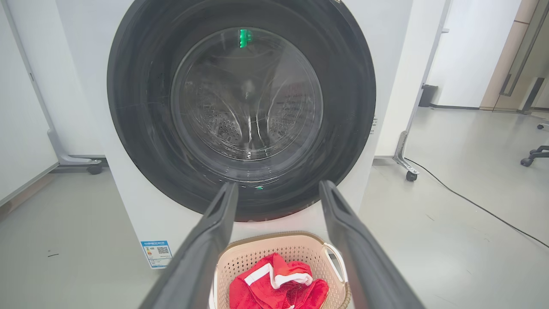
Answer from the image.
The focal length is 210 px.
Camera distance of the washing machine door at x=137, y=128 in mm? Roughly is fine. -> Approx. 301 mm.
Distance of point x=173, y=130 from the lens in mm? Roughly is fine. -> Approx. 337 mm.
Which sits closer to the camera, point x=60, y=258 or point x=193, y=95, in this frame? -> Point x=193, y=95.
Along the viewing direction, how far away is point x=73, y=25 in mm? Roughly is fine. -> Approx. 258 mm.
